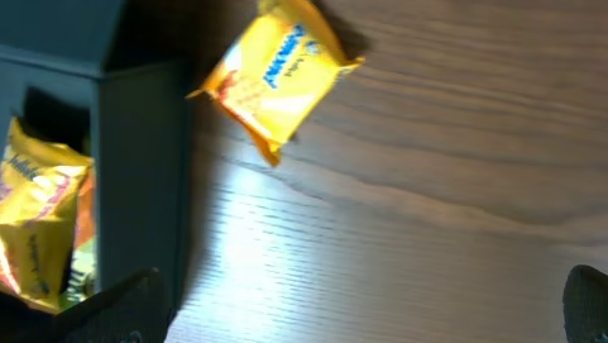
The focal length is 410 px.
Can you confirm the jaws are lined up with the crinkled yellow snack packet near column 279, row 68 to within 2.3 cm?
no
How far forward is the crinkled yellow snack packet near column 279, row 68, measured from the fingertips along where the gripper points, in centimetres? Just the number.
13.1
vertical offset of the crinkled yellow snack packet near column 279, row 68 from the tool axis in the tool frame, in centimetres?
2.2 up
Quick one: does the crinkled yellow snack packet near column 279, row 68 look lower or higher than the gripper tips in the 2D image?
higher
